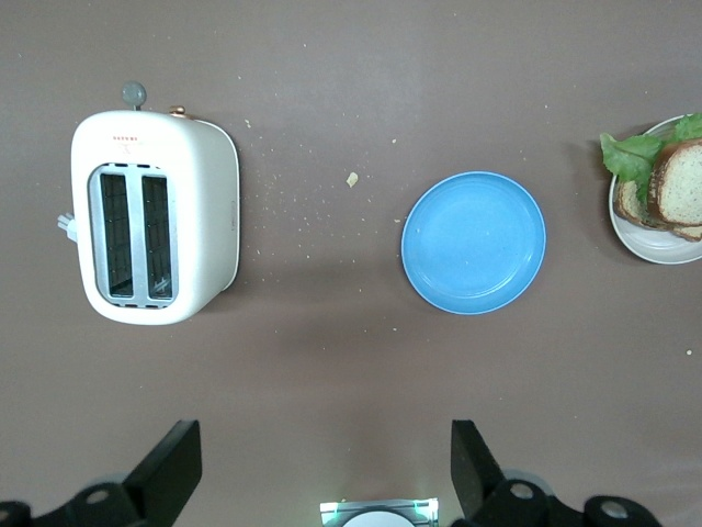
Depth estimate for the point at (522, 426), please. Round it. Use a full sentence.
The z-distance from the camera to the point at (522, 426) is 27 inches.

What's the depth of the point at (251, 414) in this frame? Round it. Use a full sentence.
The point at (251, 414) sits 26 inches from the camera.

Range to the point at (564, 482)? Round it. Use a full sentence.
Measured from the camera, the point at (564, 482) is 28 inches away.

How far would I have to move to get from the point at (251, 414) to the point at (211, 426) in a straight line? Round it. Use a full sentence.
The point at (251, 414) and the point at (211, 426) are 3 inches apart.

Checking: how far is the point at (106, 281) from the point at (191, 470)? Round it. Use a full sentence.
A string stretched from the point at (106, 281) to the point at (191, 470) would measure 15 inches.

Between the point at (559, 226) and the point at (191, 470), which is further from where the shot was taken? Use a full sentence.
In this photo, of the point at (191, 470) and the point at (559, 226), the more distant one is the point at (559, 226).

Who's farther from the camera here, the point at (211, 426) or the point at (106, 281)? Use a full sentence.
Of the point at (211, 426) and the point at (106, 281), the camera is farther from the point at (211, 426).

